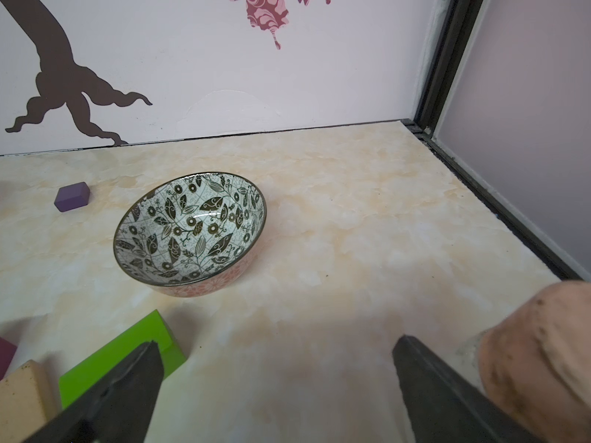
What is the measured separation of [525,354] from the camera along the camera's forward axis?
0.089 m

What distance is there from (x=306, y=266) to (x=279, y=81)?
1.108 ft

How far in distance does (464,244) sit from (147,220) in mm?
308

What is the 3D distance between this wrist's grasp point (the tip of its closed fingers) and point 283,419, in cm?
9.4

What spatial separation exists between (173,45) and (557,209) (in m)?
0.556

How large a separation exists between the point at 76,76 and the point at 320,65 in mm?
407

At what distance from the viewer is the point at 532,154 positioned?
1.065 feet

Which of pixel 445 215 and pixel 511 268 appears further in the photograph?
pixel 445 215

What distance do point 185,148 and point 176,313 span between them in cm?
28.3

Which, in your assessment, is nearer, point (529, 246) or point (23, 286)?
point (23, 286)

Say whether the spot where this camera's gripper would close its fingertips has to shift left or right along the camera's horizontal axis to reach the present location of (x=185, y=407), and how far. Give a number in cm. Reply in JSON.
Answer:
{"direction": "left", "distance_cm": 6.6}

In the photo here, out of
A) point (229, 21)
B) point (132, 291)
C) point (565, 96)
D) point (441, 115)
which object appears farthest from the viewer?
point (441, 115)

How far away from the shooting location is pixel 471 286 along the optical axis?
9.08 inches

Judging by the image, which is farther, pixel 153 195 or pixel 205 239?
pixel 205 239

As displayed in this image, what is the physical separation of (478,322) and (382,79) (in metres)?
0.410

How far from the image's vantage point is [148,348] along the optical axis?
86 millimetres

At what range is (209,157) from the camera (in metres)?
0.380

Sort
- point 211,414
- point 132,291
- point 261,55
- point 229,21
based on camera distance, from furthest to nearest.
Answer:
point 261,55, point 229,21, point 132,291, point 211,414

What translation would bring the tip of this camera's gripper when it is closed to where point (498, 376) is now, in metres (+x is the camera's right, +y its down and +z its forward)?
(0.078, 0.004, -0.001)

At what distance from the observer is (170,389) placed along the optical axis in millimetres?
168

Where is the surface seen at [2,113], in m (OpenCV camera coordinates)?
(-0.498, -0.170, 0.379)

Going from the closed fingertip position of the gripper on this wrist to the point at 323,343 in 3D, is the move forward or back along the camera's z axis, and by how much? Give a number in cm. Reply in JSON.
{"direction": "forward", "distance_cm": 9.6}

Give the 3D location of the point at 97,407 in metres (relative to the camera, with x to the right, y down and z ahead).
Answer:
(-0.052, 0.045, 0.062)

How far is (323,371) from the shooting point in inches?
7.09

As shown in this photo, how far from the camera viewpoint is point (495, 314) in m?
0.212

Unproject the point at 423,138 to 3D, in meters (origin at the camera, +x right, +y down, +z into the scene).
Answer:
(0.236, -0.145, 0.477)

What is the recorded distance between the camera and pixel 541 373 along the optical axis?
0.274 feet
